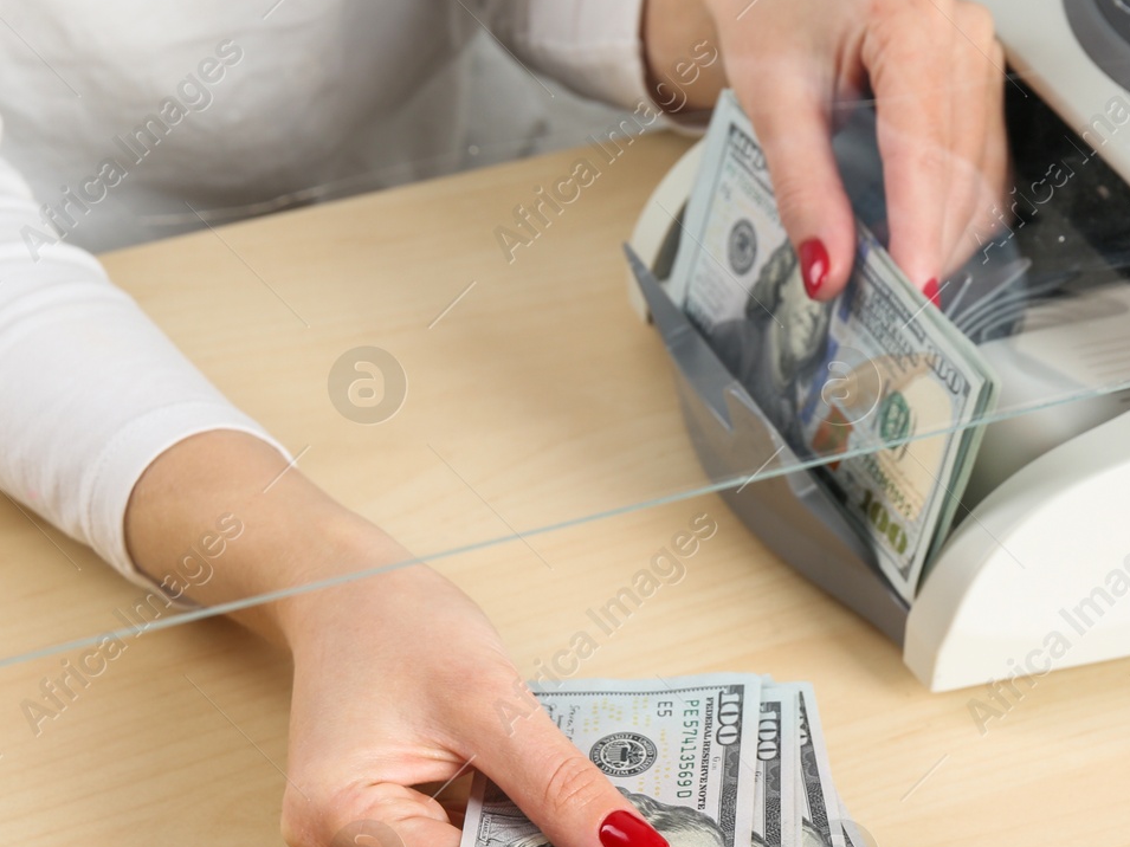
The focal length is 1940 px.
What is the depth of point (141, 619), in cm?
57.0
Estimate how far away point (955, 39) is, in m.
0.564
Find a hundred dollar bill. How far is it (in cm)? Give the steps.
Pixel: (834, 354)
Endpoints: (705, 137), (948, 528)
Span in the image = sqrt((948 - 705)^2 + (528 - 137)^2) = 460 px
Physical span: about 13.5 cm
Distance from the camera = focal length * physical span / span in the image = 1940 * 13.5 / 460 = 56.9 cm
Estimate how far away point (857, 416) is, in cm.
56.4
